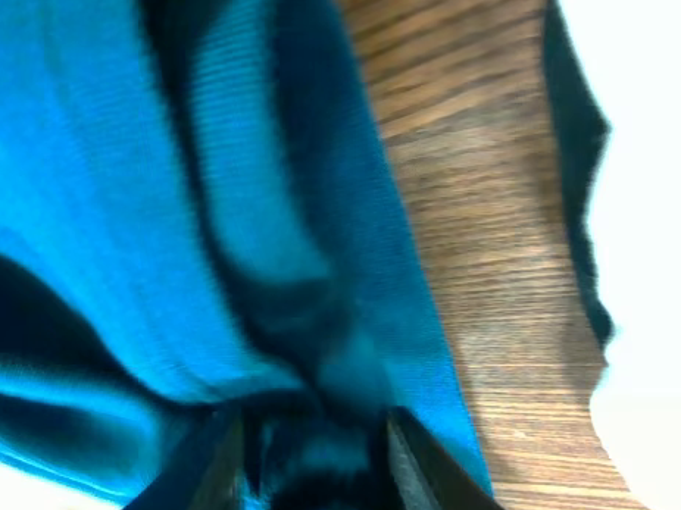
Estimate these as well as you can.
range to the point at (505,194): 9.0 centimeters
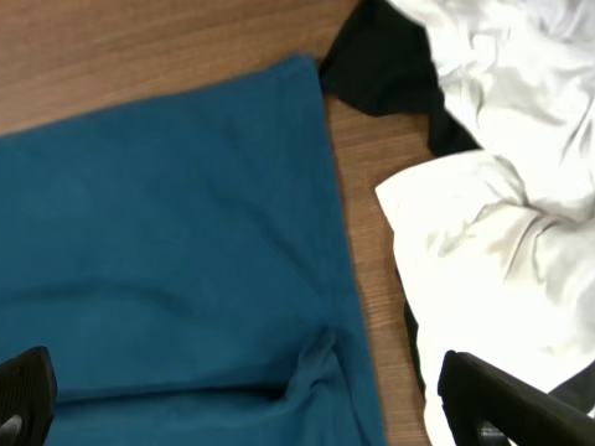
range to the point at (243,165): 33.0 centimeters
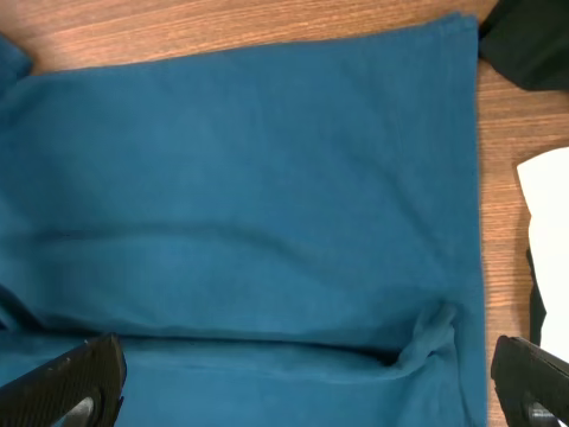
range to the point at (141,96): 36.6 centimeters
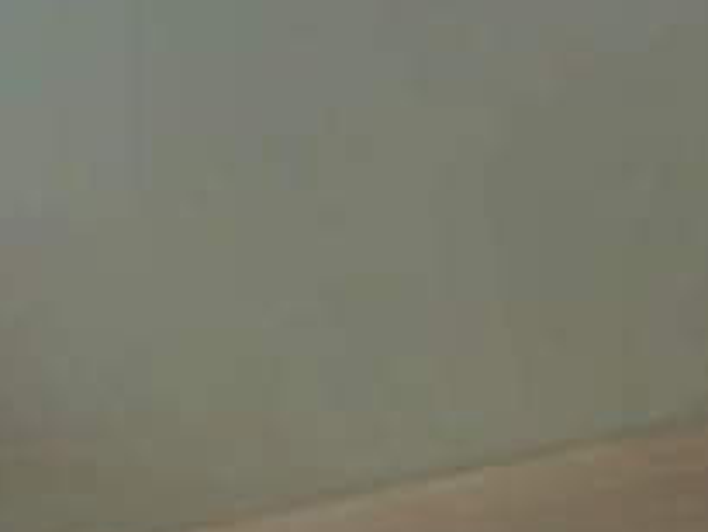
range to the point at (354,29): 56.6 centimeters
